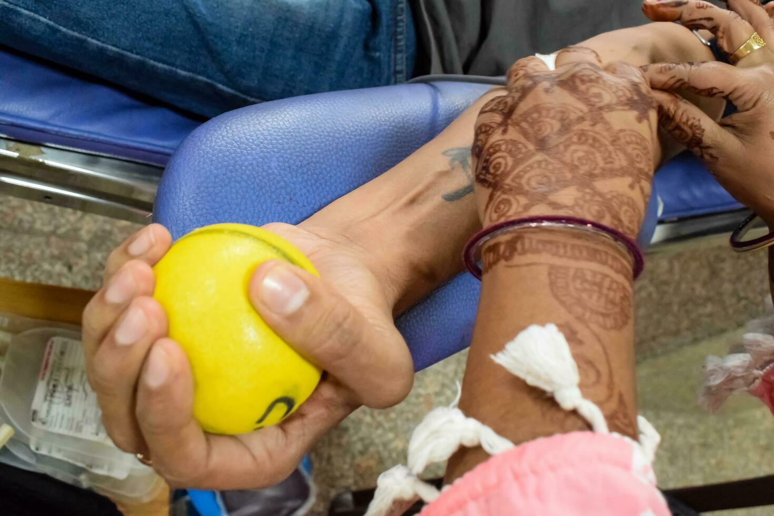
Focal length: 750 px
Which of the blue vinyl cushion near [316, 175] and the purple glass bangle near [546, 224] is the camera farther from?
Looks like the blue vinyl cushion.
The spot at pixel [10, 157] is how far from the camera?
15.6 inches.
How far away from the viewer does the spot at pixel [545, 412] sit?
About 9.0 inches.
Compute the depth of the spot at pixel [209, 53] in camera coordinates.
Roughly 15.5 inches from the viewpoint.
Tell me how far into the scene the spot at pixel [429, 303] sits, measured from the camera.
Approximately 15.0 inches.
